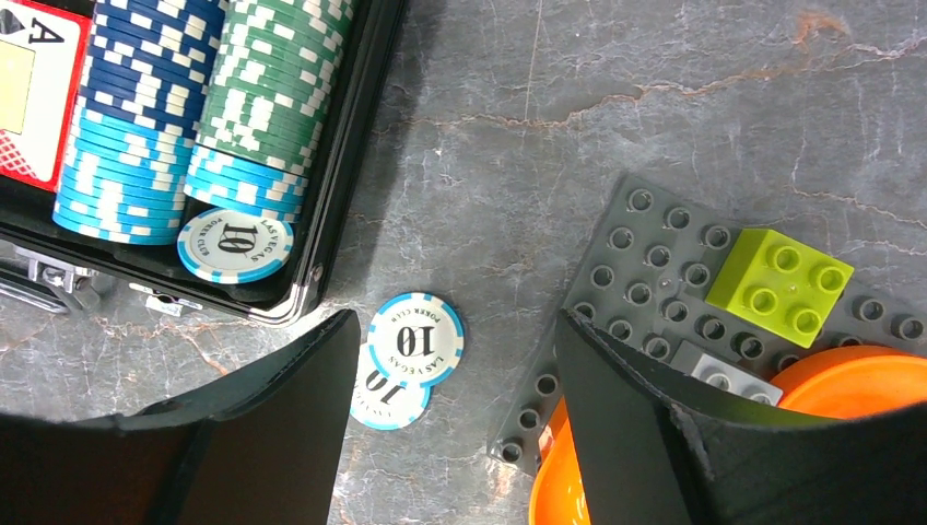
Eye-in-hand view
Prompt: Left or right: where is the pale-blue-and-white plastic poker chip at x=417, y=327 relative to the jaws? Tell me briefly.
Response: Hmm, left.

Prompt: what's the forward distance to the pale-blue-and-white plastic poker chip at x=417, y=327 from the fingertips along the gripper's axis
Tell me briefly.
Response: 0.023m forward.

